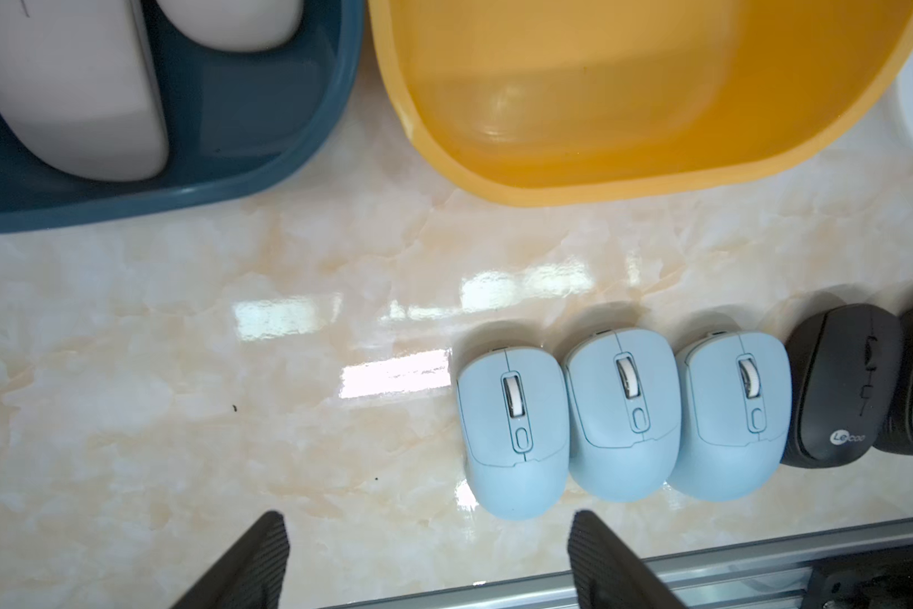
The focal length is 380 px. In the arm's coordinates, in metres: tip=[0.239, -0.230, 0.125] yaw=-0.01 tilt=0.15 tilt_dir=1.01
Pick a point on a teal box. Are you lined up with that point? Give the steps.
Teal box: pixel (133, 209)
Spot straight below the gripper: (414, 344)
Gap right in the picture ≈ -0.087 m
Gap up in the picture ≈ 0.071 m
Picture right, in the arm's axes = (cos(yaw), sin(yaw)) = (cos(-0.01), sin(-0.01)) = (1.000, -0.010)
Picture up, in the arm's axes = (-sin(yaw), cos(yaw)) = (0.010, 1.000)
Move = gap right · picture right + gap up · picture up = -0.087 · (1.000, -0.010) + 0.071 · (0.010, 1.000) = (-0.086, 0.072) m
New position = tip + move = (0.239, -0.230) + (-0.086, 0.072) = (0.153, -0.158) m
Distance to move = √((-0.086)² + 0.072²) = 0.112 m
Lined up (within 0.02 m)? 0.112 ≥ 0.02, so no
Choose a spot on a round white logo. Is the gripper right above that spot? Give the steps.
Round white logo: pixel (837, 440)
Spot straight below the gripper: (414, 344)
Gap right in the picture ≈ 0.238 m
Gap up in the picture ≈ -0.051 m
Picture right, in the arm's axes = (cos(yaw), sin(yaw)) = (cos(-0.01), sin(-0.01)) = (1.000, -0.010)
Picture up, in the arm's axes = (-sin(yaw), cos(yaw)) = (0.010, 1.000)
Move = gap right · picture right + gap up · picture up = 0.238 · (1.000, -0.010) + (-0.051) · (0.010, 1.000) = (0.237, -0.053) m
New position = tip + move = (0.239, -0.230) + (0.237, -0.053) = (0.476, -0.283) m
Distance to move = √(0.237² + (-0.053)²) = 0.243 m
Lined up (within 0.02 m)? 0.243 ≥ 0.02, so no
